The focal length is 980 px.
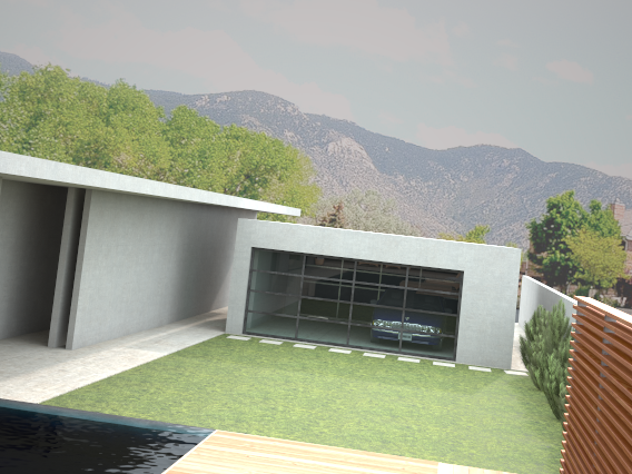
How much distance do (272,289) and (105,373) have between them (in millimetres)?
8239

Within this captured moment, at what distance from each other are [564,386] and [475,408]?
2243 mm

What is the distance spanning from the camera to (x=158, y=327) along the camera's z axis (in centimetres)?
2357

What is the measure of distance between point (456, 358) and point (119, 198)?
8794 millimetres

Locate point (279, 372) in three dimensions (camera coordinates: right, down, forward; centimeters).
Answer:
(-68, 250, 1873)

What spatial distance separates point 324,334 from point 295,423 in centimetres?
992

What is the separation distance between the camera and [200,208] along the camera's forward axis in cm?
2634

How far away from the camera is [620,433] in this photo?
6.89m

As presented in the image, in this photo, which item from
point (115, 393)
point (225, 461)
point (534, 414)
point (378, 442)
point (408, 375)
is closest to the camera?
point (225, 461)

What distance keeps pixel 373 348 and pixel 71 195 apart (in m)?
8.68

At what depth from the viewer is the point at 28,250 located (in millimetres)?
19439

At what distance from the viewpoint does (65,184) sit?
1545 centimetres

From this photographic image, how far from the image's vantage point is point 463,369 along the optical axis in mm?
22230

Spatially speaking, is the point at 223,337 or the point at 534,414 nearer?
the point at 534,414

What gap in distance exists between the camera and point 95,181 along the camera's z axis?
1436 centimetres

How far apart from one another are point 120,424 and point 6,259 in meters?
9.54

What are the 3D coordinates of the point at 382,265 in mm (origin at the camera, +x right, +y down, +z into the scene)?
(1582, 662, 23750)

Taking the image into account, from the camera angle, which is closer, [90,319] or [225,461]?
[225,461]

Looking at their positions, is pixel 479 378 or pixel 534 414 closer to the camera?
pixel 534 414

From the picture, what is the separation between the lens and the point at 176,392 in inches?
606

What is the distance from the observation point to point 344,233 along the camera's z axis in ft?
77.8

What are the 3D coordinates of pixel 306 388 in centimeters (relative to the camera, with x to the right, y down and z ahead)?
(-16, 257, 1714)

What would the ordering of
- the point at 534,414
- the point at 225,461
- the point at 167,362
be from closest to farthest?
the point at 225,461 → the point at 534,414 → the point at 167,362
